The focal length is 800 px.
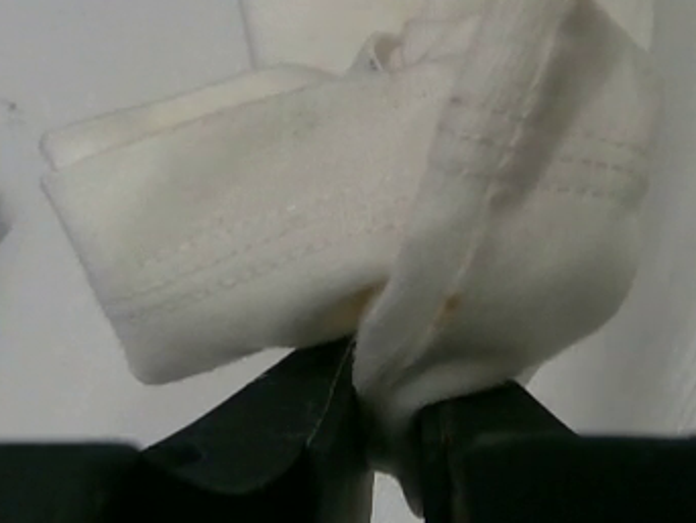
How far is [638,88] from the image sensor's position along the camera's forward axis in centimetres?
9.0

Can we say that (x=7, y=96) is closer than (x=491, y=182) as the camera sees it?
No

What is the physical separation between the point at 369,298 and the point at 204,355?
0.070 feet

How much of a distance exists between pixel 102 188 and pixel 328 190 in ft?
0.09

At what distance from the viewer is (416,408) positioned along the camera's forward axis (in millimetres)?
97

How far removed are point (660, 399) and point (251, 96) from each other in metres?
0.25

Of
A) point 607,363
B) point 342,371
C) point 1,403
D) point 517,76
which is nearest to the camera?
point 517,76

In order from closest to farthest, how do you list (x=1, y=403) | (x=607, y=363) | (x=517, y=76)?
(x=517, y=76), (x=607, y=363), (x=1, y=403)

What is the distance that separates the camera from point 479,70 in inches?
3.36

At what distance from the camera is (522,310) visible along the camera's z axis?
0.300 ft

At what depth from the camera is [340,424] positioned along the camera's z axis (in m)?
0.09

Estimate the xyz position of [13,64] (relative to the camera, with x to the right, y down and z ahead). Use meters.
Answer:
(-0.156, -0.093, 0.384)

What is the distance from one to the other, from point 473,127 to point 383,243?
0.054 ft

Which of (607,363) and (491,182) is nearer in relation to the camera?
(491,182)

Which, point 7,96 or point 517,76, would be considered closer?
point 517,76

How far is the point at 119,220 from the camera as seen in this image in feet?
0.31

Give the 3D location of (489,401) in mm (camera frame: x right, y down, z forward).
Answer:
(16, 16, 92)

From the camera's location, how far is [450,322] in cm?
9.1

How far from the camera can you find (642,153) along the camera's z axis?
9.1 cm

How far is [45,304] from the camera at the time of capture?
375mm

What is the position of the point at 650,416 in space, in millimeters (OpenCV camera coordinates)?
(117, 60, 299)

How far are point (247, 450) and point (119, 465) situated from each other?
0.04 metres

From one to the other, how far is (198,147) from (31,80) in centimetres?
32.2
